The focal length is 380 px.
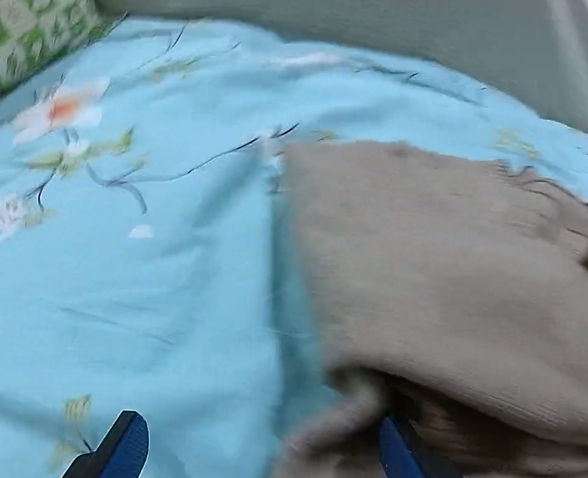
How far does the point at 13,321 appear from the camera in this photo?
0.147 m

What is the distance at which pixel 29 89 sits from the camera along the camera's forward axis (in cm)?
30.0

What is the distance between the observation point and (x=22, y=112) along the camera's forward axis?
279 mm

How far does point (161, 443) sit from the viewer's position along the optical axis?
12.2 cm

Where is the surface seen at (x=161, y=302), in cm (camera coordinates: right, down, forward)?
(-6.3, 2.9, 17.2)

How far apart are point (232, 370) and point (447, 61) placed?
0.418 meters

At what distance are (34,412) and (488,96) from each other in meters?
0.516

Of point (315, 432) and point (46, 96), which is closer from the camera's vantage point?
point (315, 432)

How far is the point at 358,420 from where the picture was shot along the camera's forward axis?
117 millimetres

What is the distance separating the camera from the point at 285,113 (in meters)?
0.297

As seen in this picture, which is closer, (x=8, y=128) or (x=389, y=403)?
(x=389, y=403)

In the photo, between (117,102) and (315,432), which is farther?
(117,102)

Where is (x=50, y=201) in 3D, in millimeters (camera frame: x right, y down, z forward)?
(-158, -32, 214)

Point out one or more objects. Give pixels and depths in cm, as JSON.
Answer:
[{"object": "blue bedspread", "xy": [35, 303], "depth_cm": 15.8}]

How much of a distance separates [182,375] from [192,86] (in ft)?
0.863

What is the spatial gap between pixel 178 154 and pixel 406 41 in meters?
0.290

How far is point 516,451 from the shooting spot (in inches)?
4.94

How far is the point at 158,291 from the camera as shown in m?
0.177
